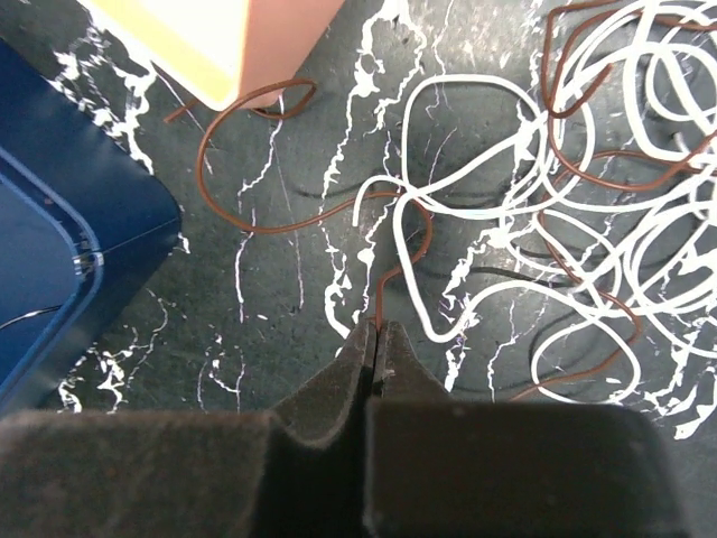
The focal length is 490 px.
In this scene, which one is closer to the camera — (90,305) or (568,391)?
(90,305)

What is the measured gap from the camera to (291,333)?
0.747ft

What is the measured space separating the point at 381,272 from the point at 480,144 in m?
0.067

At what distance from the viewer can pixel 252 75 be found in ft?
0.501

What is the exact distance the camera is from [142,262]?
7.94 inches

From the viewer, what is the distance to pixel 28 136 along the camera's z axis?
17.6 centimetres

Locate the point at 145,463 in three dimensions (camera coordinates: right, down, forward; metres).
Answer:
(-0.014, 0.012, 0.032)

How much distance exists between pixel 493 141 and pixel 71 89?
171 millimetres

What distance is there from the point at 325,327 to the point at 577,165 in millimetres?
127

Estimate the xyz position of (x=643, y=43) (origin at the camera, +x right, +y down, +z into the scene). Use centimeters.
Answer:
(10.2, -8.1, 16.4)

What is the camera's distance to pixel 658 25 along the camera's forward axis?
16.2 centimetres

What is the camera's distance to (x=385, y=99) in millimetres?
186

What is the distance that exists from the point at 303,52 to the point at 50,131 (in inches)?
3.76

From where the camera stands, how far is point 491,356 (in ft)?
0.706

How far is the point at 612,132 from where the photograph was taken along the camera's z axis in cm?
17.6

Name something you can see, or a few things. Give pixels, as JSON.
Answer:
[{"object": "brown cable", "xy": [254, 229]}]

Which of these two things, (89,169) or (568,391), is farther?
(568,391)

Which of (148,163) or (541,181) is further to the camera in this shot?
(148,163)
